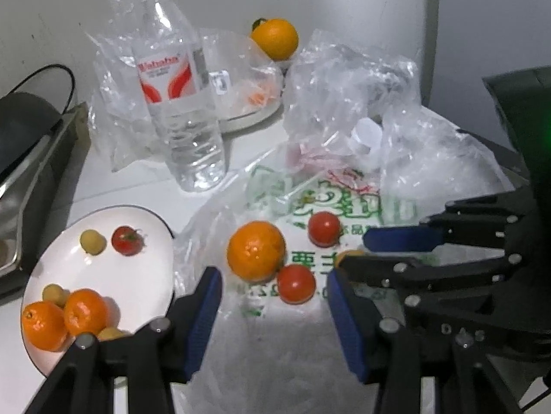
If the camera wanted to lean toward the white plate @ (135,285), which way would it lean, left or right?
Answer: left
If the robot was trying to centre the white plate @ (135,285), did its aim overshoot to the right?
Answer: yes
